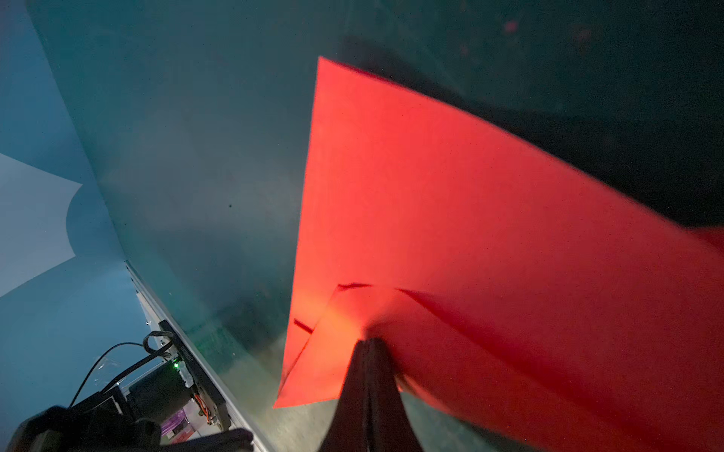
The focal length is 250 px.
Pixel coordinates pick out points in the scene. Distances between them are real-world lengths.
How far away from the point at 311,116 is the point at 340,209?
0.097 ft

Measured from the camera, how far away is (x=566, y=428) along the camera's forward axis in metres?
0.06

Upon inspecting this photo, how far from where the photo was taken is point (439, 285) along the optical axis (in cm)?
6.6

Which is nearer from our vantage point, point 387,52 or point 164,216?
point 387,52

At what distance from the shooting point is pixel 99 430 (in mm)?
145

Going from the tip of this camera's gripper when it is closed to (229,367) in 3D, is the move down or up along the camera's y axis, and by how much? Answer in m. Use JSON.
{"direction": "down", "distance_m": 0.096}

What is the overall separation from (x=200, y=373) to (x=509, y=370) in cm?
41.4

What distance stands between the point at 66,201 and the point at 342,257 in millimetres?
616

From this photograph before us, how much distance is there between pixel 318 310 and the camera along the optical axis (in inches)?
4.23

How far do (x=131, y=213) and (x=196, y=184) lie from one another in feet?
0.87

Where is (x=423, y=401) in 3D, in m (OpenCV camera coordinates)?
(0.021, 0.063, 0.089)

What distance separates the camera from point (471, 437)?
8.1 centimetres

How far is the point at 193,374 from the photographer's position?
13.68 inches

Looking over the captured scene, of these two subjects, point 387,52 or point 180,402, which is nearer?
point 387,52

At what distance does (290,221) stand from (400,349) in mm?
62

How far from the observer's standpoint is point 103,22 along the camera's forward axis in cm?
17.1

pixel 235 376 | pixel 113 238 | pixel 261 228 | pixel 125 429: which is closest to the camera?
pixel 261 228

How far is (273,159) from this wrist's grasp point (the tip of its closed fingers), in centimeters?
7.8

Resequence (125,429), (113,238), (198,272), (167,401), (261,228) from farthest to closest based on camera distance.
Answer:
1. (113,238)
2. (167,401)
3. (198,272)
4. (125,429)
5. (261,228)

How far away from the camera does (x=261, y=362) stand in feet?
0.61

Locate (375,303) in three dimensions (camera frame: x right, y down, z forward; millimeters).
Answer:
(4, 28, 83)

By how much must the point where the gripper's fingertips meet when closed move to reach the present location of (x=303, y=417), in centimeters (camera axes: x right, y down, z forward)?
(-3.8, 7.7, 7.2)

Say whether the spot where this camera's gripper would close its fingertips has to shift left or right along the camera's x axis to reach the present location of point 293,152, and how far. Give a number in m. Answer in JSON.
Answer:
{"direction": "left", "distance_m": 0.024}

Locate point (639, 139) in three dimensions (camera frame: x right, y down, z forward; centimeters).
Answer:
(4.4, -1.1, 4.1)

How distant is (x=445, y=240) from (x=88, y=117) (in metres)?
0.46

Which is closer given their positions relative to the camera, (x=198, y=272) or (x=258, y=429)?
(x=198, y=272)

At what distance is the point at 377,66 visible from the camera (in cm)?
6.3
